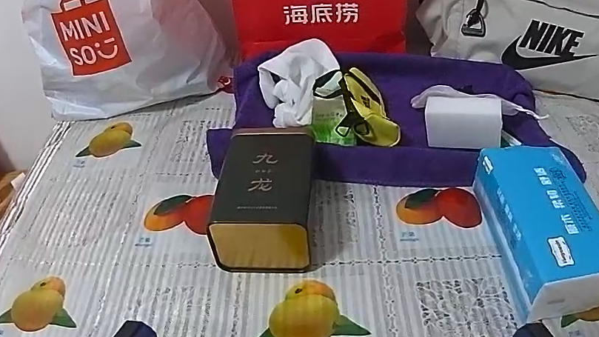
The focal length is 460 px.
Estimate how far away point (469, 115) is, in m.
0.45
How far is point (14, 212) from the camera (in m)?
0.43
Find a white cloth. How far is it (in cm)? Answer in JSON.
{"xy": [292, 78], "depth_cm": 51.5}
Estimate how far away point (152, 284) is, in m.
0.37
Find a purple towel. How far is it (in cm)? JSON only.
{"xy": [402, 159], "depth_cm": 43.6}
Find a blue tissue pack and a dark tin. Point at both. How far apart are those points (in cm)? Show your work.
Blue tissue pack: pixel (549, 226), depth ≈ 33.3 cm
Dark tin: pixel (260, 197), depth ≈ 35.4 cm
Difference across the image ≈ 23.0 cm
Depth difference = 35.4 - 33.3 = 2.1 cm
Distance = sqrt(difference across the image^2 + depth difference^2) = sqrt(23.0^2 + 2.1^2) = 23.1 cm
